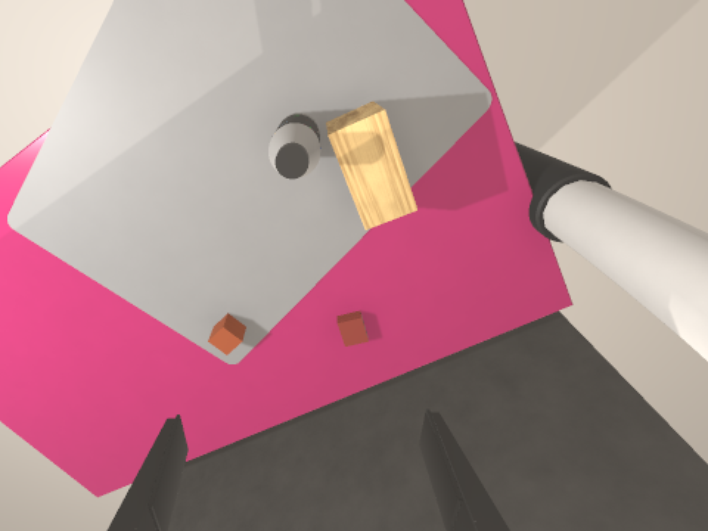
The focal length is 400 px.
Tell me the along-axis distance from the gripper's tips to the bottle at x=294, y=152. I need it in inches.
~10.5 in
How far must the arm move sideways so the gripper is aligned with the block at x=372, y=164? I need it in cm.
7.7 cm right
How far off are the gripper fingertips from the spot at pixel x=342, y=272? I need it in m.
~0.446 m
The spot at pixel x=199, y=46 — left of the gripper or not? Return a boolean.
True
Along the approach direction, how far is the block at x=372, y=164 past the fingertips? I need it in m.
~0.317 m
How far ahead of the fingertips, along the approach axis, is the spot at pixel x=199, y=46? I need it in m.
~0.422 m
